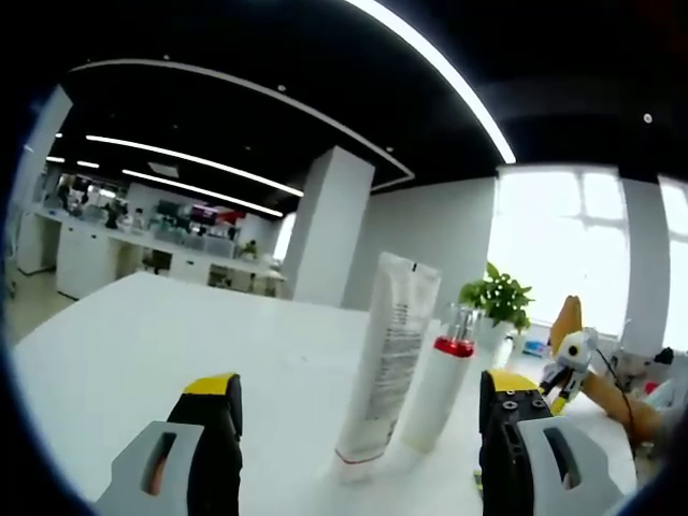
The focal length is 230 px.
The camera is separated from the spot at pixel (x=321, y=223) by 2.79 m.
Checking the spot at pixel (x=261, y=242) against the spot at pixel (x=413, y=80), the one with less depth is the spot at pixel (x=413, y=80).
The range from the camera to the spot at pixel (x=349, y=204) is 2.99 m.
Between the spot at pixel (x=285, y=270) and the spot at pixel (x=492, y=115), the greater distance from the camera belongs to the spot at pixel (x=285, y=270).
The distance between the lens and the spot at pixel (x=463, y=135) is 2.14 m.
